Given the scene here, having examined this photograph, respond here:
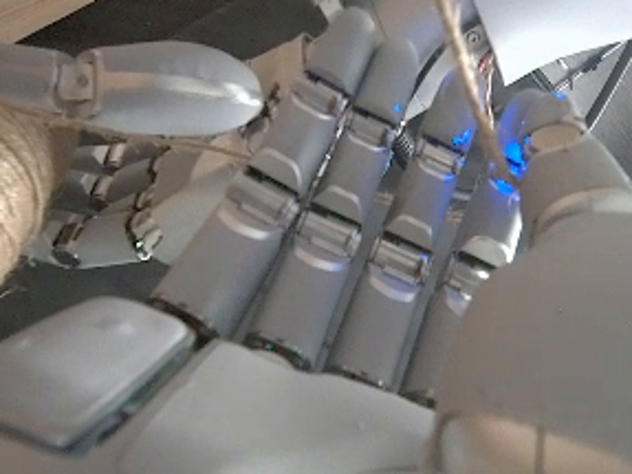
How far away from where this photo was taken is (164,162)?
9.77 inches

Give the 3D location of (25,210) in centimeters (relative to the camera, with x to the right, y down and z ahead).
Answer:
(-10.0, -0.8, 18.9)

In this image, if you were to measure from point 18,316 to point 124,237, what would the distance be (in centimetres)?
32.0

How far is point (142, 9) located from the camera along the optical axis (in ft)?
2.270

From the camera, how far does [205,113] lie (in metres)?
0.187

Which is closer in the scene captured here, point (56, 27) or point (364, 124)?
point (364, 124)

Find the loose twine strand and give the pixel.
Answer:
[448, 9]

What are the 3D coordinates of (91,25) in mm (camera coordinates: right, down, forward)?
(-263, -233, 646)

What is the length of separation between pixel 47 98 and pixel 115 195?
93mm

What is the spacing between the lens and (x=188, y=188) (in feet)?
0.781

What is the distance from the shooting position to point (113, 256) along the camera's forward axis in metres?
0.258

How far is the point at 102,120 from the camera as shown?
183 mm

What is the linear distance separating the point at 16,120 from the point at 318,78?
12.2 cm

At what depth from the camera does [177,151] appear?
0.242 meters

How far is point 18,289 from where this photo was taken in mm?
510
